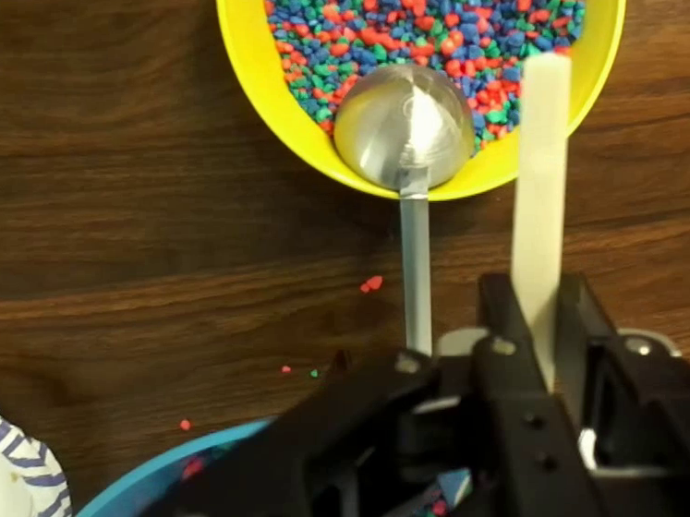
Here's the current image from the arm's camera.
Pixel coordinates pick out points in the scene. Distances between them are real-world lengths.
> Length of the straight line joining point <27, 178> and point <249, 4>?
14.8 centimetres
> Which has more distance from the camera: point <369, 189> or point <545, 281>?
point <369, 189>
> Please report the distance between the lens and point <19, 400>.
38.1 centimetres
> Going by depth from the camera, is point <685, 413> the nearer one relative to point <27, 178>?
yes
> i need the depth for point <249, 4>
29.9 centimetres
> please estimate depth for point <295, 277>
37.3 centimetres
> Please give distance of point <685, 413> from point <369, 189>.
21.3 centimetres
